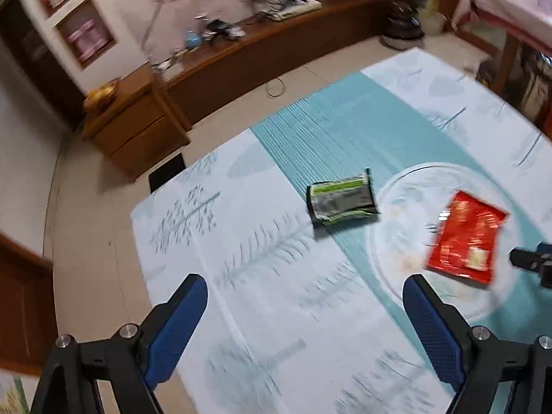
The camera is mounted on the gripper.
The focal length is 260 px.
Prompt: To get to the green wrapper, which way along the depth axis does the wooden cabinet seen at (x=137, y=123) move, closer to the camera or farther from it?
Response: Closer

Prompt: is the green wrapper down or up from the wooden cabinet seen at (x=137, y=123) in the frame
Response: Down

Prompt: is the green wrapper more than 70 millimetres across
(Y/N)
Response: N

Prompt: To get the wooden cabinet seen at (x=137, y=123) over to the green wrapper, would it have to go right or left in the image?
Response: Right

